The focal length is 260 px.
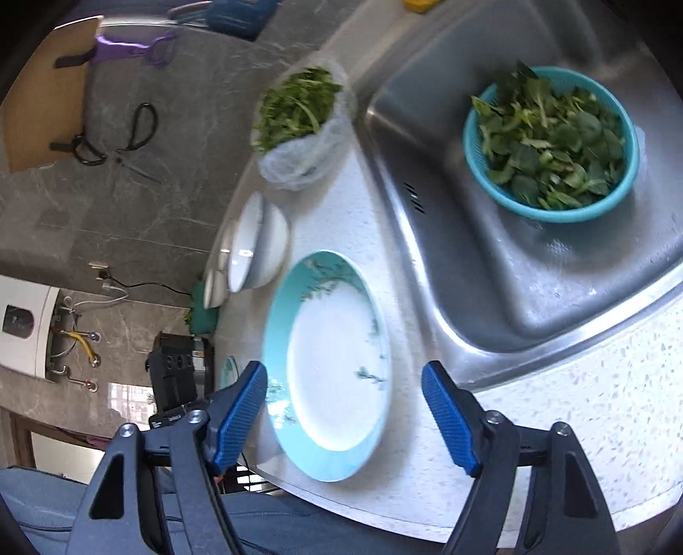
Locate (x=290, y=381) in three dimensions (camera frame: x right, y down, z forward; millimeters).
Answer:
(-55, 94, 264)

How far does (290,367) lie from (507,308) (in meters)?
0.244

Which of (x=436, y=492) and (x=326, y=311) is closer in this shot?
(x=436, y=492)

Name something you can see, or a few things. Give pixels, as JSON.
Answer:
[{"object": "teal colander", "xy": [553, 144]}]

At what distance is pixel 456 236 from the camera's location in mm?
245

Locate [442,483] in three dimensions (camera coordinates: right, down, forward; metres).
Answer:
(0.058, 0.111, 0.115)

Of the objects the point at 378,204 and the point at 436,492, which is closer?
the point at 436,492

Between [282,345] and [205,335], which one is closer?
[282,345]

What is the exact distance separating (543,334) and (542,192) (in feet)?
0.491

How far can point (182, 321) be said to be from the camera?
0.859m

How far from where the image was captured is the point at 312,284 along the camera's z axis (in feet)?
0.784

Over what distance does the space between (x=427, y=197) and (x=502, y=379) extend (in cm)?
19.5

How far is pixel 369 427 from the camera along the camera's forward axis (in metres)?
0.166

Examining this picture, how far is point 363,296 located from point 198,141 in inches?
16.26

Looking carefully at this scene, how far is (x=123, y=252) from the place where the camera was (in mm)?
531

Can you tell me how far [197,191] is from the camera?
452mm

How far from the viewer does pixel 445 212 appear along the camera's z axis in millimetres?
258

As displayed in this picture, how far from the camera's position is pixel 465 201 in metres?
0.301
